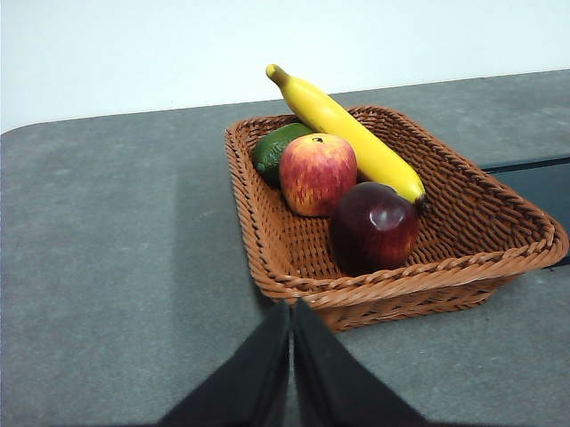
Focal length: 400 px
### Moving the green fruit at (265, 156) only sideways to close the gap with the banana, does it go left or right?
Right

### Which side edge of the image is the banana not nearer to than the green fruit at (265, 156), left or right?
Left

